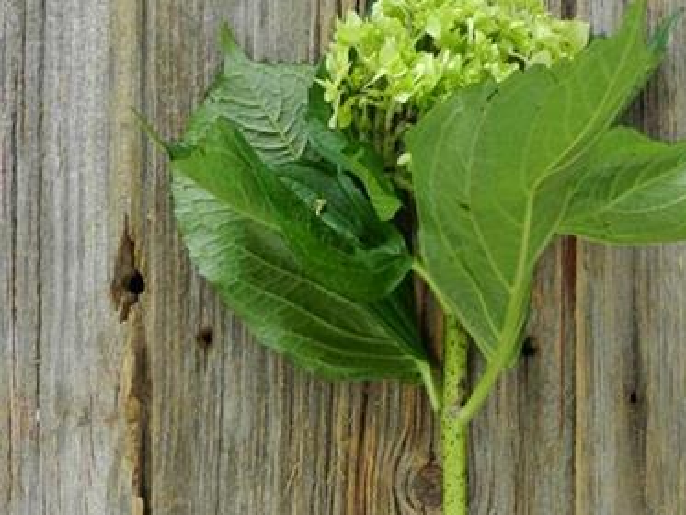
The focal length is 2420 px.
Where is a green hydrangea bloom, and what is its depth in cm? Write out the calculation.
Location: (434, 48)
Endpoints: (324, 91), (578, 19)
Size in the image = sqrt((578 - 324)**2 + (91 - 19)**2) = 264 px
True size ~ 9.8 cm
Depth = focal length * true size / size in the image = 2420 * 9.8 / 264 = 89.8 cm
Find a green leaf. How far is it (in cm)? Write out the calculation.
Location: (537, 179)
Endpoints: (438, 293), (666, 24)
Size in the image = sqrt((666 - 438)**2 + (293 - 24)**2) = 353 px
True size ~ 12.8 cm
Depth = focal length * true size / size in the image = 2420 * 12.8 / 353 = 87.8 cm
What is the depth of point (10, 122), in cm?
98.6
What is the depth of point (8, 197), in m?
0.99
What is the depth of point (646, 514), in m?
0.97
